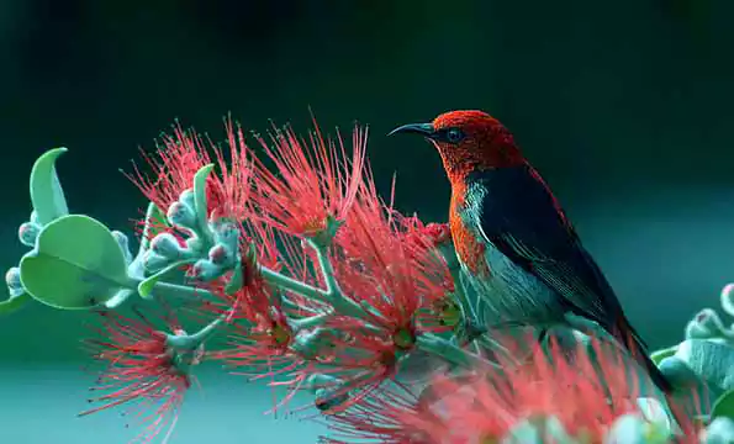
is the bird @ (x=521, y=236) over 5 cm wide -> no
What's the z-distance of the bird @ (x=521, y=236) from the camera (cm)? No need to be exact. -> About 42 cm.
